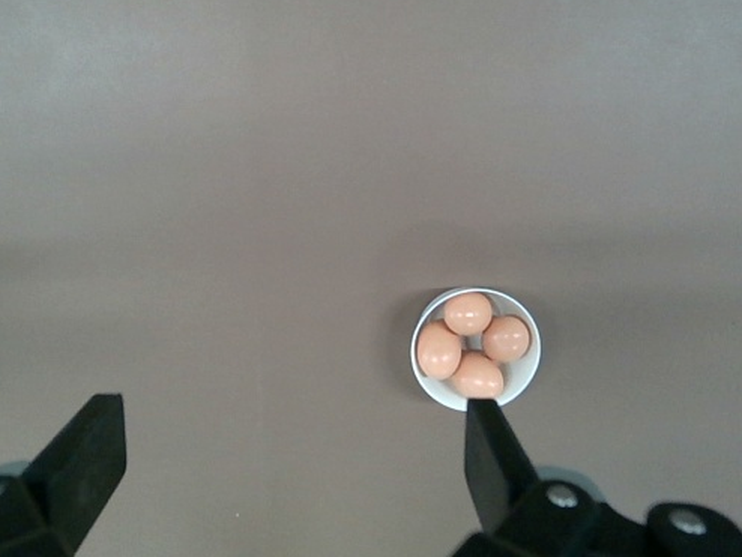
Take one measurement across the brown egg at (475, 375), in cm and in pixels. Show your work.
True span ~ 4.4 cm
Edge pixels: (458, 367), (503, 388)
Span in the image = sqrt((503 - 458)**2 + (388 - 367)**2) = 50 px
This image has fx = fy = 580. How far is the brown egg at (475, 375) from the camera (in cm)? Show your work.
Depth = focal length * true span / span in the image = 580 * 4.4 / 50 = 51.0 cm
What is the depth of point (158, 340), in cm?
57.6
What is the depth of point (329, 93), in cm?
54.0
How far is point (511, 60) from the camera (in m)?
0.534
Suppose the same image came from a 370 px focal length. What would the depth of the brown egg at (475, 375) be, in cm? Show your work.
Depth = focal length * true span / span in the image = 370 * 4.4 / 50 = 32.6 cm
